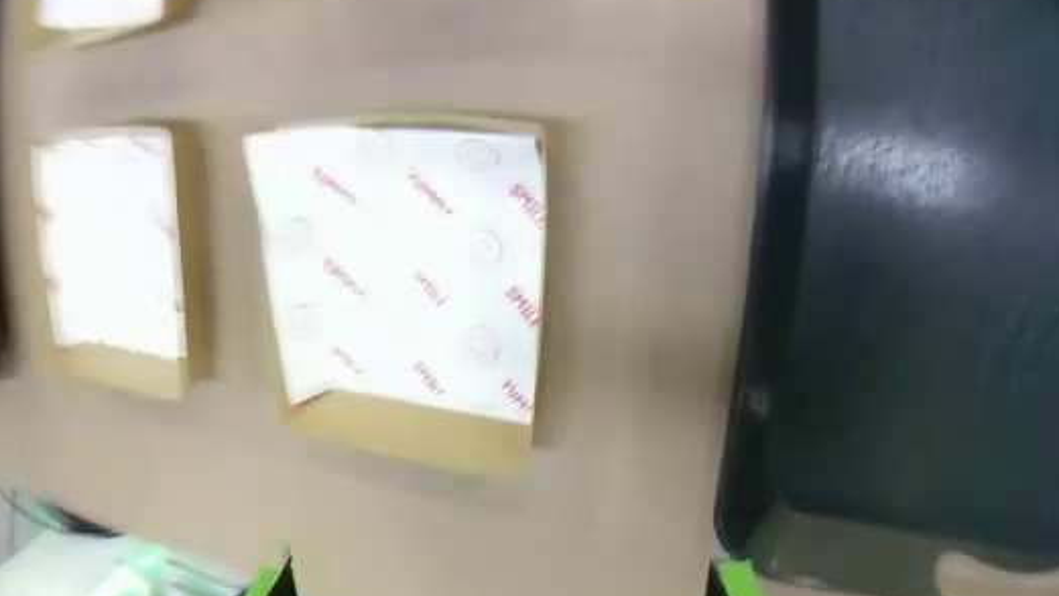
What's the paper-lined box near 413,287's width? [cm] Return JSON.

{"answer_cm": 12}

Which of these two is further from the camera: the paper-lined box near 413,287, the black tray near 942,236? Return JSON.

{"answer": "paper-lined box"}

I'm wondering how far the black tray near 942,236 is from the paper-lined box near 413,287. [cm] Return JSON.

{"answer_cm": 22}

